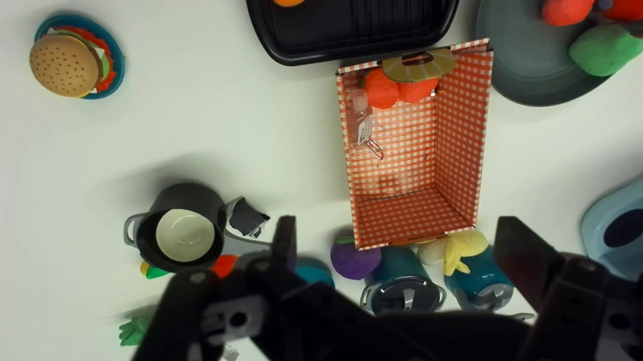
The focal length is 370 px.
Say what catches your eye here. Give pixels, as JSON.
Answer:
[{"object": "small clear bottle", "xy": [363, 126]}]

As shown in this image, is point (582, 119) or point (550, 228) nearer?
point (582, 119)

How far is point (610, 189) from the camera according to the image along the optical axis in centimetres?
67.1

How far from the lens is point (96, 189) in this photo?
53.4cm

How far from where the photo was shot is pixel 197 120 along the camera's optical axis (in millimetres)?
503

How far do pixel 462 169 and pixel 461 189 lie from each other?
0.114 ft

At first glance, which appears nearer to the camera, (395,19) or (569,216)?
(395,19)

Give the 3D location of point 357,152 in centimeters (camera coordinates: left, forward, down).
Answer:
(-5.3, 56.0, -4.4)

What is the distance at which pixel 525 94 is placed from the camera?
0.532m

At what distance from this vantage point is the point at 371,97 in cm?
47.8

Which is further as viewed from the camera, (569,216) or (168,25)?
(569,216)

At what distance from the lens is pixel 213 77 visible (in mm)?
479

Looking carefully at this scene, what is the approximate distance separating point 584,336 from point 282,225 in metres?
0.099

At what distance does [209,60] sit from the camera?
468mm

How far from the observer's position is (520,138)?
58.9 centimetres

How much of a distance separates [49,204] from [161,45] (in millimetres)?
294

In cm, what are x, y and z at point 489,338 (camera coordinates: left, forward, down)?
(-3.9, 8.7, 3.7)

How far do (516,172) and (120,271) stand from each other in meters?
0.682
